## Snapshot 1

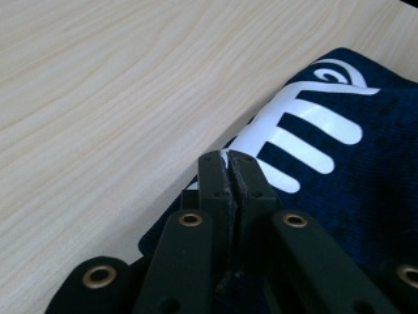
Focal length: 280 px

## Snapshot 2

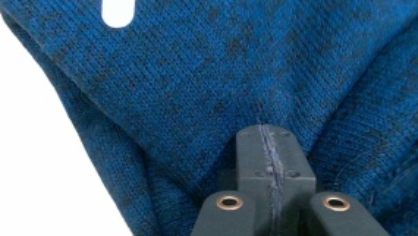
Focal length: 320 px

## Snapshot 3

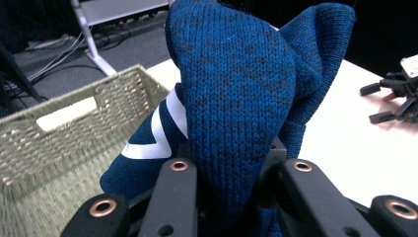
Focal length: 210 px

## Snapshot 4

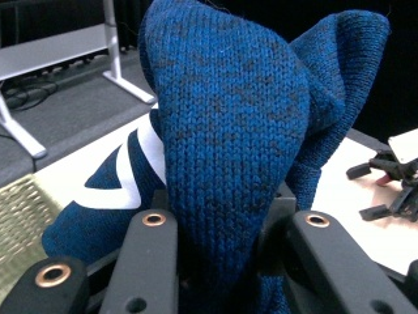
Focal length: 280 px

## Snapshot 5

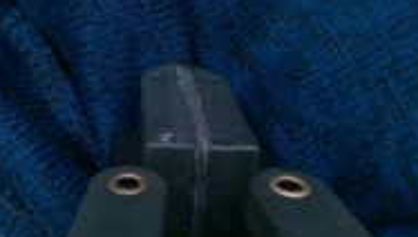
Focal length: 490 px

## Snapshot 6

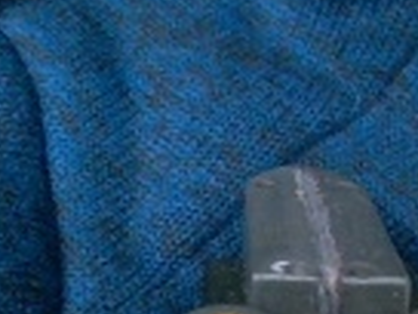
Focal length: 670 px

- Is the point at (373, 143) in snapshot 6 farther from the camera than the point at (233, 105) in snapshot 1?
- No
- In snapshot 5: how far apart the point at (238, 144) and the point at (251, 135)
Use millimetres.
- Approximately 4 millimetres
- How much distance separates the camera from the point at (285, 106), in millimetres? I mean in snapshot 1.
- Approximately 134 millimetres
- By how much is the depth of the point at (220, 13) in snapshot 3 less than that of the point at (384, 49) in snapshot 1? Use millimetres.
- 195 millimetres
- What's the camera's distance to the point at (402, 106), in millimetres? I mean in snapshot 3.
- Approximately 429 millimetres
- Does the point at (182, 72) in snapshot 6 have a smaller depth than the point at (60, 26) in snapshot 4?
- Yes
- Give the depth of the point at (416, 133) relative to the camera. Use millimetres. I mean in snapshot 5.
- Approximately 98 millimetres
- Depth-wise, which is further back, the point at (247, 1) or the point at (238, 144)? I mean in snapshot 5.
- The point at (247, 1)
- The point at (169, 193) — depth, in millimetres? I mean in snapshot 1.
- Approximately 169 millimetres
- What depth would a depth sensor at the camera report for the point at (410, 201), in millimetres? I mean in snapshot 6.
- Approximately 92 millimetres
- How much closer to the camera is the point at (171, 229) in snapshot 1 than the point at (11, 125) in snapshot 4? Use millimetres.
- 1450 millimetres
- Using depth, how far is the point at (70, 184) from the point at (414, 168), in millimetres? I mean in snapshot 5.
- Approximately 64 millimetres
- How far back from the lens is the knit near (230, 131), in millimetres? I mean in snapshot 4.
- Approximately 75 millimetres
